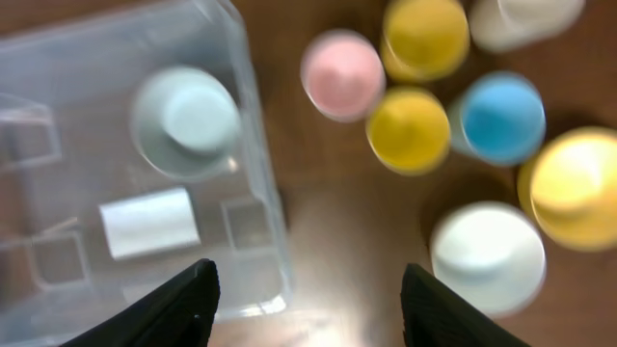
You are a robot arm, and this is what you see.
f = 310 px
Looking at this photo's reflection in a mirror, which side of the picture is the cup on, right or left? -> Left.
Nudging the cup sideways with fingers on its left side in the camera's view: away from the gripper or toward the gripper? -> Away from the gripper.
